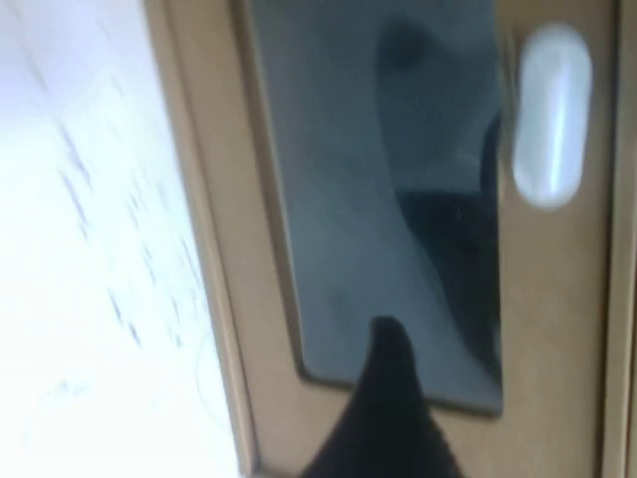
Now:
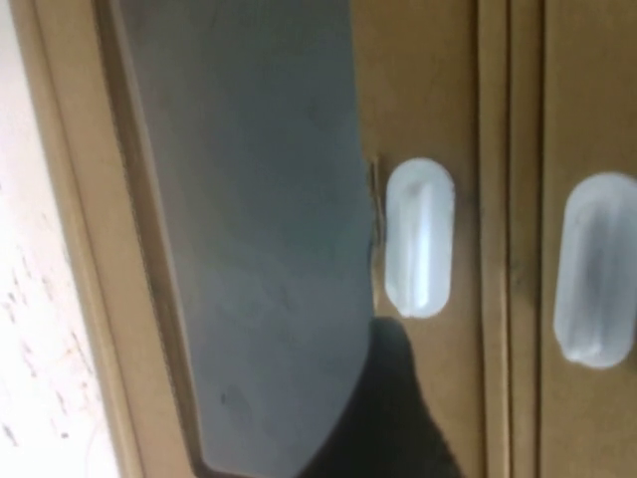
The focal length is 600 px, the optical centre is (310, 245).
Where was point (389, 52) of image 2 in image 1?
out of view
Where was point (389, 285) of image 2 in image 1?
[518, 172]
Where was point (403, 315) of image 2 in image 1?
[529, 203]
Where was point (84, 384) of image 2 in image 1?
[194, 294]
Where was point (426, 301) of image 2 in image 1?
[559, 185]
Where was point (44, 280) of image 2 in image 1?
[160, 189]
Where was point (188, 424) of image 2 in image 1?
[292, 331]
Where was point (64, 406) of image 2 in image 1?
[177, 312]
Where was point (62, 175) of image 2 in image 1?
[177, 85]
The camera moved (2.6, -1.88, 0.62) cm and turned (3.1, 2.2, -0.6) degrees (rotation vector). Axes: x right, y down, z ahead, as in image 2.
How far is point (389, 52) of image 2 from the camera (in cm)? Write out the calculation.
Match in image 1: out of view, so can't triangulate
Depth by eye ≈ 12.8 cm
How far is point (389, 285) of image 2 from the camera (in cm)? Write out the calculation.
Match in image 1: (518, 172)
Lens distortion: small
Corrected for the turn = (518, 172) rotated by (-3.1, -2.2, 0.6) degrees = (492, 207)
Disparity in x = 492 - 389 = 103 px
Pixels from centre = 492 - 310 = 182 px
Depth = (focal length · move right - pixels from centre · move ahead) / disparity = (600 · 2.6 - 182 · 0.62) / 103 = (1560 - 112.84) / 103 = 1447.16 / 103 = 14.1 cm
